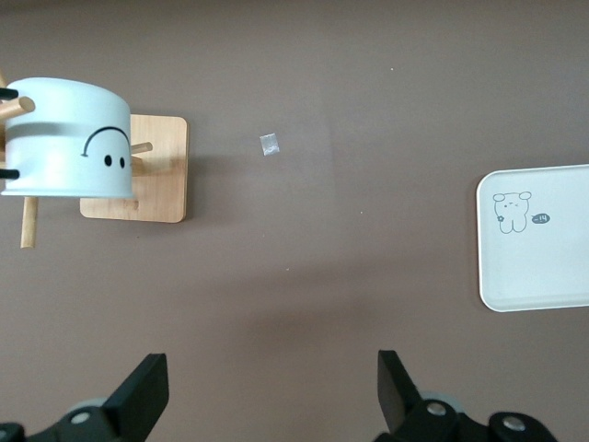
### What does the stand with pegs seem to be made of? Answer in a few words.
Light-coloured wood

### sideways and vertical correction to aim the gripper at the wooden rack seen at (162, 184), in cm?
19.7 centimeters to the left / 9.0 centimeters up

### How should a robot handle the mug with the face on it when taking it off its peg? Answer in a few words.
Grip gently and slide it off

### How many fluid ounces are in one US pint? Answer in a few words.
16 fluid ounces

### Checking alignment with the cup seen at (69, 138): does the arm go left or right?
left

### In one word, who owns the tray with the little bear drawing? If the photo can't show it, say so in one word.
Unknown

